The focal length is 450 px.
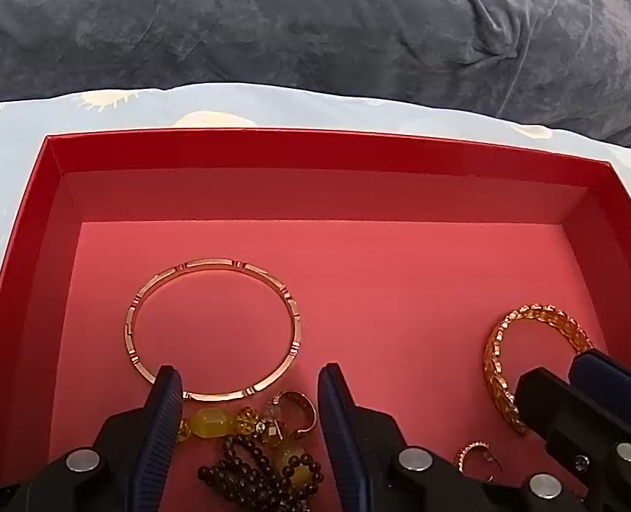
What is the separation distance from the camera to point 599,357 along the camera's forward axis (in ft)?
0.411

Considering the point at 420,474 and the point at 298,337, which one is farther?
the point at 298,337

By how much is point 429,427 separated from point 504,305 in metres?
0.066

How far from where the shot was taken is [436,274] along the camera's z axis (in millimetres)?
183

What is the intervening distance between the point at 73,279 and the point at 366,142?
0.122 m

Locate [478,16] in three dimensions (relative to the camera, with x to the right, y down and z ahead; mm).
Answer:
(270, -372, 597)

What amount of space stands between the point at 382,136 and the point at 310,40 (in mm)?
517

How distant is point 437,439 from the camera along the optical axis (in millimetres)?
145

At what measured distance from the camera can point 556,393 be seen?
0.110m

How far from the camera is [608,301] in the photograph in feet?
0.586

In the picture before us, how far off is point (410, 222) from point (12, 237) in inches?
6.18

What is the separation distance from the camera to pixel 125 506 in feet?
0.211

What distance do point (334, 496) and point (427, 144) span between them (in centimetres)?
12.7

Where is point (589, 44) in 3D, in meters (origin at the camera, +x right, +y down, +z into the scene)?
(0.518, -0.378, 0.635)

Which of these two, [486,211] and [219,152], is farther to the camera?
[486,211]

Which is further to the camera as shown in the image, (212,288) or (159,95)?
(159,95)

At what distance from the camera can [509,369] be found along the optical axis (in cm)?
16.4

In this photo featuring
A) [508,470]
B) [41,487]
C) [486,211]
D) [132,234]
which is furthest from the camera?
[486,211]

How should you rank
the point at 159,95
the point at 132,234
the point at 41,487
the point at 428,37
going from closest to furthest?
the point at 41,487, the point at 132,234, the point at 159,95, the point at 428,37

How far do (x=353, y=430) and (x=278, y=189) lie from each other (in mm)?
102

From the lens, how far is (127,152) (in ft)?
0.464

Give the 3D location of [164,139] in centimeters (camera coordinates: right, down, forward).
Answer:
(-5.0, -4.0, 14.1)

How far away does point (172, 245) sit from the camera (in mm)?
169
